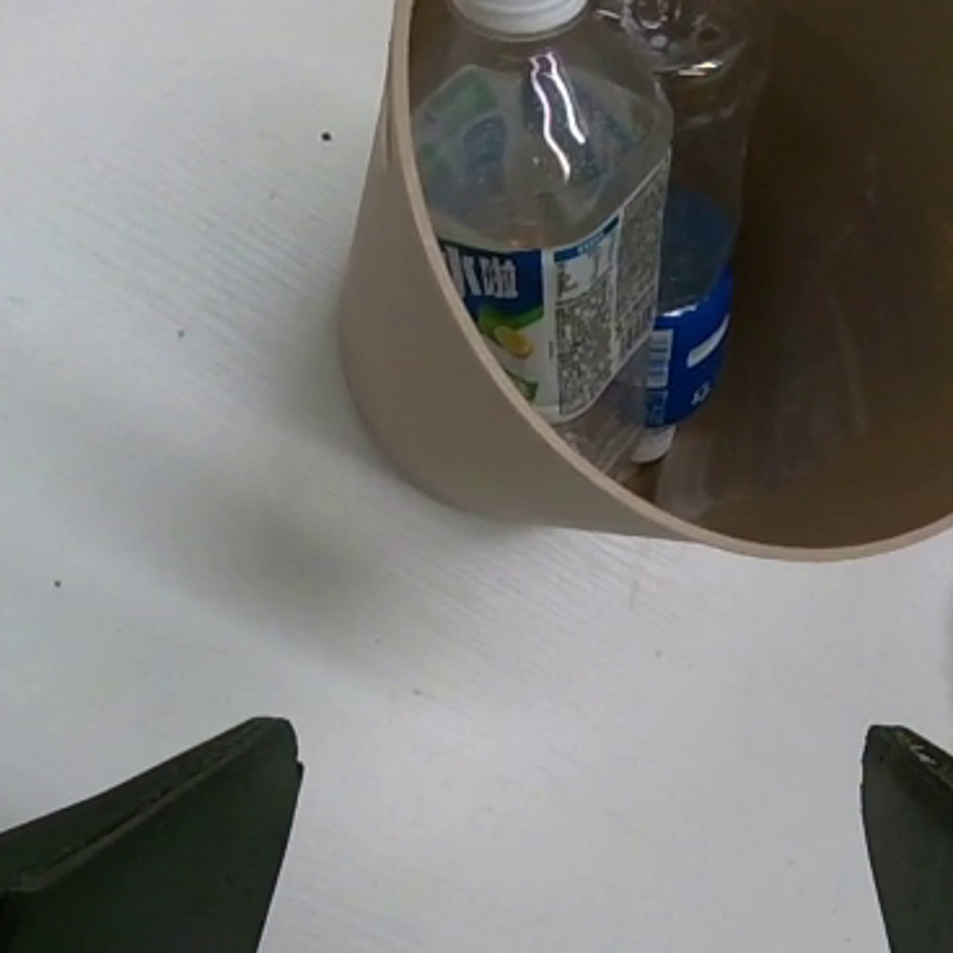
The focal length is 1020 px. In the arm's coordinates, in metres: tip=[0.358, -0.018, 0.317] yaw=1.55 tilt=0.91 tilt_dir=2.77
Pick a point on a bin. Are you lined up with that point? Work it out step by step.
Bin: at (920, 128)
Spot straight below the gripper: (314, 641)
Error right in the picture: about 0.160 m
Error up in the picture: about 0.163 m
Picture right, in the arm's axes = (cos(yaw), sin(yaw)) = (cos(1.55), sin(1.55)) = (0.021, 1.000)
Picture up, in the arm's axes = (-sin(yaw), cos(yaw)) = (-1.000, 0.021)
Move = error right * picture right + error up * picture up = 0.160 * (0.021, 1.000) + 0.163 * (-1.000, 0.021) = (-0.160, 0.163) m
Goal = tip + move = (0.358, -0.018) + (-0.160, 0.163) = (0.198, 0.145) m
Length of the move = sqrt((-0.160)^2 + 0.163^2) = 0.228 m
Lined up (within 0.02 m)? 0.228 >= 0.02, so no
